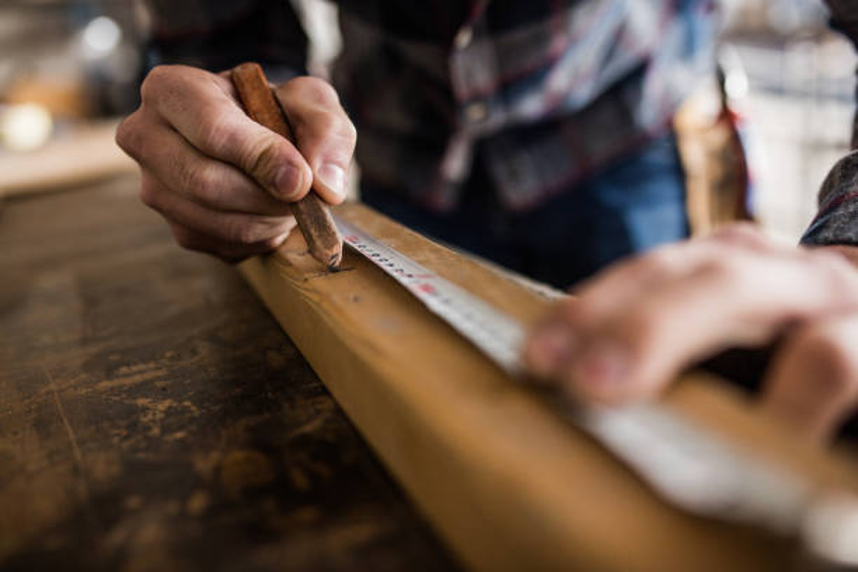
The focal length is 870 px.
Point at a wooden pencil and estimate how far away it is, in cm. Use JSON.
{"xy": [279, 125], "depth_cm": 38.6}
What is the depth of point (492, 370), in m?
0.254
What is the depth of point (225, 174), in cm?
37.3
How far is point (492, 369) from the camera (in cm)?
25.5
